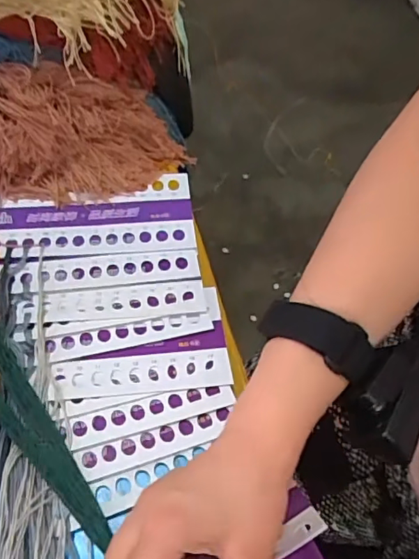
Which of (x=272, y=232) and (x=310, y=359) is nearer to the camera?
(x=310, y=359)

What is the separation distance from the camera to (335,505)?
1.262 ft

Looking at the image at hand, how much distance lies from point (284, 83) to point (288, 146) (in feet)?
0.635

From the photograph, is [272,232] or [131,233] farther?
[272,232]

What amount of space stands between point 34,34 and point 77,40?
0.032 metres

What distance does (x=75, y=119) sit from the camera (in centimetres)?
42.8

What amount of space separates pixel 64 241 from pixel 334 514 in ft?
0.983

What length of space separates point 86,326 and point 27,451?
103 mm

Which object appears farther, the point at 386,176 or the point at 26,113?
the point at 26,113

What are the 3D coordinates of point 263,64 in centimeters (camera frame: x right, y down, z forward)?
(12.4, -52.4, 143.2)

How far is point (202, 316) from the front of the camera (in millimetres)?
383

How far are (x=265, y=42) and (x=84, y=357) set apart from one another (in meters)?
1.287

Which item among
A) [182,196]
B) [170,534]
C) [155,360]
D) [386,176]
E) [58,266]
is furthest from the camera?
[182,196]

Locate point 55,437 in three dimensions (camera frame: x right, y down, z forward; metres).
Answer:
(-0.100, 0.102, 0.312)

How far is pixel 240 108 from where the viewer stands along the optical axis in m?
1.368

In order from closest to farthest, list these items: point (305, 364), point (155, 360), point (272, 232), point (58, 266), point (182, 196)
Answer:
point (305, 364)
point (155, 360)
point (58, 266)
point (182, 196)
point (272, 232)

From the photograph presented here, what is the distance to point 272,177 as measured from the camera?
129.3 centimetres

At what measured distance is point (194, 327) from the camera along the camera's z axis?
0.378 meters

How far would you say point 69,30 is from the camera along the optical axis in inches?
15.92

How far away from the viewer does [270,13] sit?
147.5 centimetres

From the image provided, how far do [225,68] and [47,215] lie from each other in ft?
3.619

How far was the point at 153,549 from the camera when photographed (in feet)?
0.772

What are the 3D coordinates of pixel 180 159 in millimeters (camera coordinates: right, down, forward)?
(-28, -100, 470)
